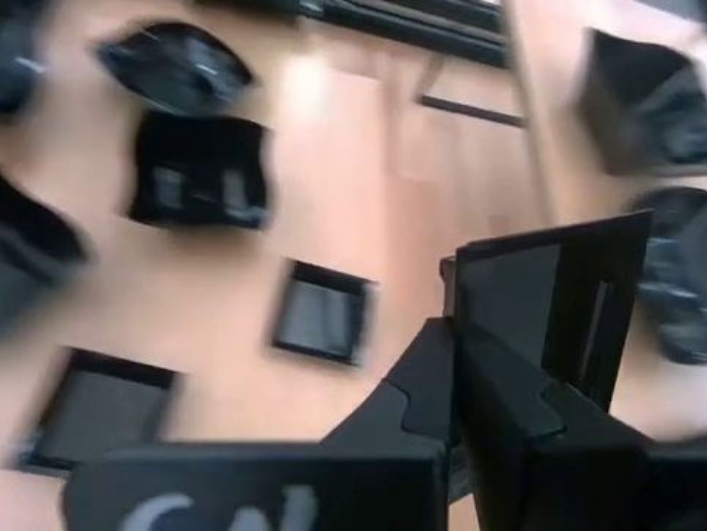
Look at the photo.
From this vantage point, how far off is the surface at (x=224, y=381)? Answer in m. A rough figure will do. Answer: The camera is 0.30m from the surface at (x=224, y=381).
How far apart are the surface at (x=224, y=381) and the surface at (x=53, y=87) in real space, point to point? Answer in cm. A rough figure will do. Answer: Around 24cm, point to point.
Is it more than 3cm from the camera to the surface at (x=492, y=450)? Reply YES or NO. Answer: YES
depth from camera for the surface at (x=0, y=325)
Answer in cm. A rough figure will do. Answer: That's 28cm.
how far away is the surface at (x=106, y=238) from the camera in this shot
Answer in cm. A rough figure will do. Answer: The depth is 32cm.
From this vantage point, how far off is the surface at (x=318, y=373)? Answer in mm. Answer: Roughly 319mm from the viewpoint.
